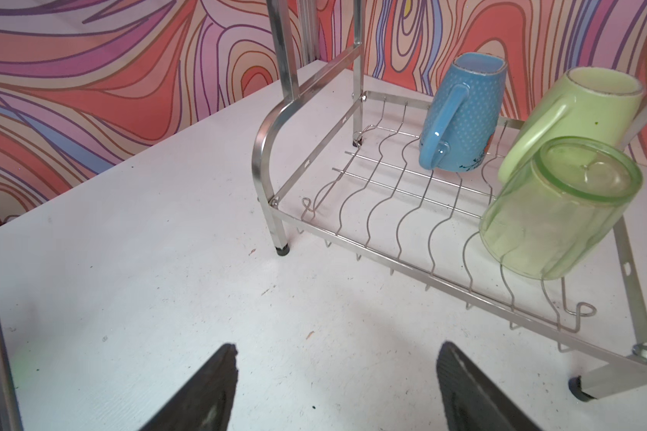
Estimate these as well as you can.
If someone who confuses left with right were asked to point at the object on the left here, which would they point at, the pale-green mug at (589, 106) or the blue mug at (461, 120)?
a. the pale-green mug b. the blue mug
a. the pale-green mug
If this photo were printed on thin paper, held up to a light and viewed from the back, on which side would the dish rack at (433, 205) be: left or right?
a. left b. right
a. left
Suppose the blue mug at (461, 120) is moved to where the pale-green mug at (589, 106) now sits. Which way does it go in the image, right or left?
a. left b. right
b. right
